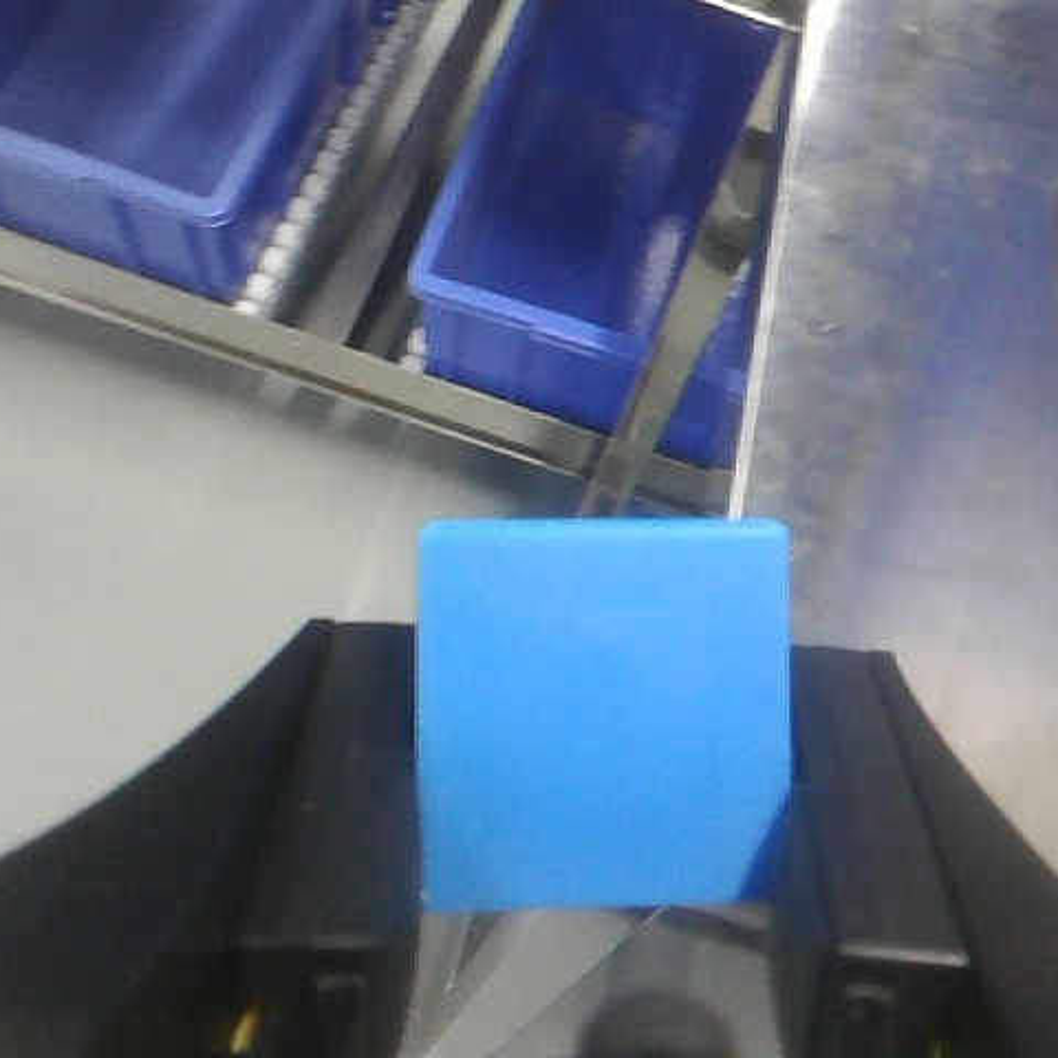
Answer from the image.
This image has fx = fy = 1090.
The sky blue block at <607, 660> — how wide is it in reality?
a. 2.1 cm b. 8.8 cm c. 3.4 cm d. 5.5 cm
c
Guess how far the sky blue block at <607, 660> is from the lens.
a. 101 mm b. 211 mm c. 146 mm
a
